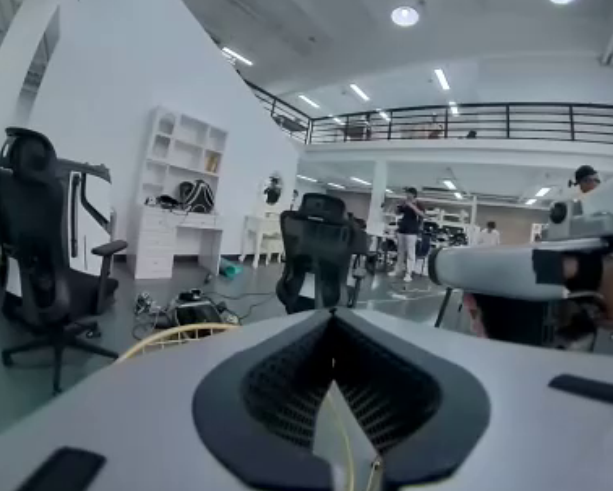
How far off is the spot at pixel 253,224 from whoever took this picture? Measure in metres. Use a full sentence. From the lens, the spot at pixel 253,224 is about 3.70 meters away.
How far off is the spot at pixel 133,274 from whoever took this picture? Measure in metres. Use a full sentence. From the lens, the spot at pixel 133,274 is about 2.35 meters away.
How far off is the spot at pixel 557,156 from whoever took this picture? Measure in metres. Use a full sentence. From the lens, the spot at pixel 557,156 is about 2.77 meters away.
How far off is the spot at pixel 373,46 from whoever took this picture? Measure in metres. Use a full sentence. From the lens, the spot at pixel 373,46 is about 4.60 meters away.
How far off is the spot at pixel 542,93 from whoever took this picture? Measure in metres. Use a full sentence. From the lens, the spot at pixel 542,93 is about 3.40 meters away.
